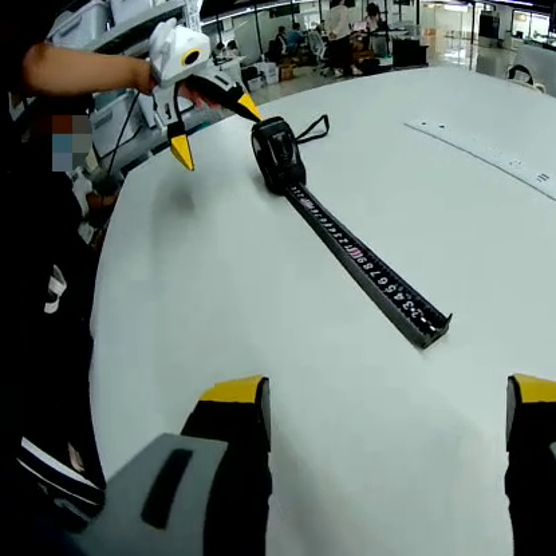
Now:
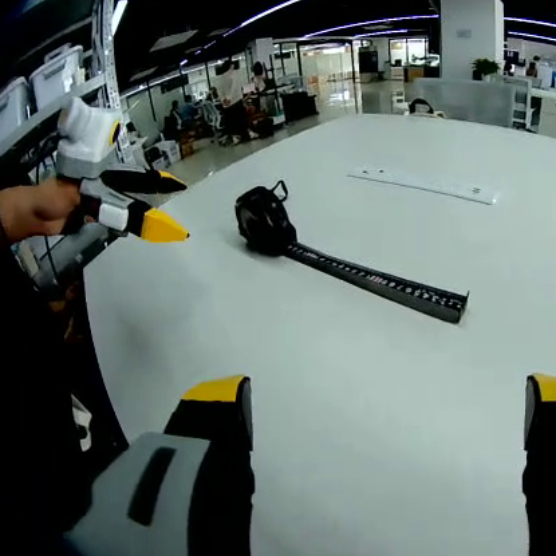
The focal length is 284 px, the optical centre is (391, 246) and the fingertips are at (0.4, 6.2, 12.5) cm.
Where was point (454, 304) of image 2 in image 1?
[428, 323]
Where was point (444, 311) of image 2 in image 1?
[409, 329]
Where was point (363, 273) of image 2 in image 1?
[346, 241]
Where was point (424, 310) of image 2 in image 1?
[389, 315]
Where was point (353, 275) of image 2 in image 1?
[334, 239]
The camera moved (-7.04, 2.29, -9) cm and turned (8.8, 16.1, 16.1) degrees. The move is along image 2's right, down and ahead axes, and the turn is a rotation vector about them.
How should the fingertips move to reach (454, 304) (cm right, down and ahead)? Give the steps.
In image 1: (428, 323)
Lens distortion: small
With the camera's turn undone = (428, 323) rotated by (-8.8, -16.1, -16.1) degrees = (376, 368)
Shift in x = 376 - 454 = -78 px
Pixels from centre = 376 - 391 = -15 px
Depth = (focal length * move right - pixels from centre * move ahead) / shift = (284 * (-7.04) - (-15) * (-9)) / (-78) = (-1999.36 - 135) / (-78) = -2134.36 / (-78) = 27.4 cm
Right of the camera ~ 6.3 cm
Down from the camera ~ 5.8 cm
Offset = (right, down, depth) - fingertips = (6.3, 5.8, 27.4) - (0.4, 6.2, 12.5) = (5.9, -0.4, 14.9) cm
If I closed now, would that point be between the fingertips? no
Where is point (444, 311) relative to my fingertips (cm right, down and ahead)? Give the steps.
In image 1: (409, 329)
Lens distortion: small
With the camera's turn undone = (409, 329) rotated by (-8.8, -16.1, -16.1) degrees = (359, 382)
Shift in x = 359 - 444 = -85 px
Pixels from centre = 359 - 391 = -32 px
Depth = (focal length * move right - pixels from centre * move ahead) / shift = (284 * (-7.04) - (-32) * (-9)) / (-85) = (-1999.36 - 288) / (-85) = -2287.36 / (-85) = 26.9 cm
Right of the camera ~ 5.1 cm
Down from the camera ~ 6.4 cm
Offset = (right, down, depth) - fingertips = (5.1, 6.4, 26.9) - (0.4, 6.2, 12.5) = (4.7, 0.2, 14.4) cm
If I closed now, would that point be between the fingertips? no
